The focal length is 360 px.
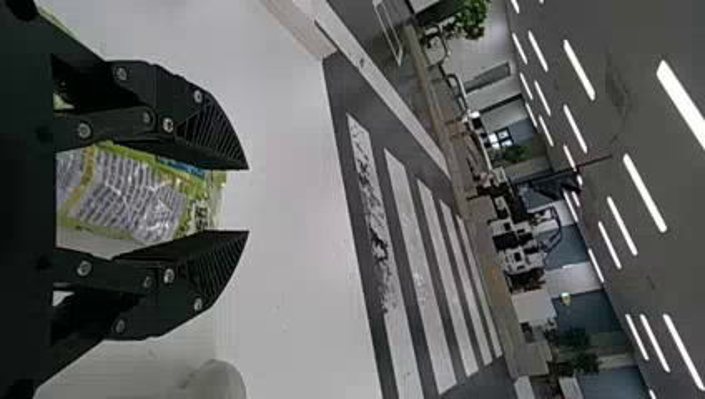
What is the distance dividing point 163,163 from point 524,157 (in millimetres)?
14925

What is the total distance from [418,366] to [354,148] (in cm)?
172.3

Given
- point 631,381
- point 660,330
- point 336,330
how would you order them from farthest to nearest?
1. point 631,381
2. point 660,330
3. point 336,330

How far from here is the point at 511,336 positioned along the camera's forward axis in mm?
6281

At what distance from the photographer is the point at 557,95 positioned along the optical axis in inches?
338.38

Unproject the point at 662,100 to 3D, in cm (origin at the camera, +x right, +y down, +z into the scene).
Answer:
(330.8, -106.0, 389.1)

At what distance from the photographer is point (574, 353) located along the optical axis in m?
11.974

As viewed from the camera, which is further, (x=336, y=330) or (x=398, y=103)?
(x=398, y=103)

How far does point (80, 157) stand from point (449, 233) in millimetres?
5125

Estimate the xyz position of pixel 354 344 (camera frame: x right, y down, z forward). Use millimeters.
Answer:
(-5, 222, 543)

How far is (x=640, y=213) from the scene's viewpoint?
19.417ft

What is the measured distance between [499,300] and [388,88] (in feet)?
14.608

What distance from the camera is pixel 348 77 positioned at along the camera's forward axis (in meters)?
3.427

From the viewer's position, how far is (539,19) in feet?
25.399

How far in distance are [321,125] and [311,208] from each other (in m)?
0.208

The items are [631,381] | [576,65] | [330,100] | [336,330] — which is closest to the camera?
[336,330]

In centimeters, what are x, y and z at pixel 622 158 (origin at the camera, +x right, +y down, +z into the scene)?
(431.3, -64.0, 583.8)

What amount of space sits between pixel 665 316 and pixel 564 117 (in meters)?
4.830

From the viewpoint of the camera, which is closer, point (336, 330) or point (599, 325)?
point (336, 330)

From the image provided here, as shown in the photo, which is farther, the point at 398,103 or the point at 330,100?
the point at 398,103

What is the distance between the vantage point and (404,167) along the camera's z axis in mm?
4165

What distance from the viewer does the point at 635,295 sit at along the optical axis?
27.113ft

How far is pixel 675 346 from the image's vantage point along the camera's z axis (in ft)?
22.115
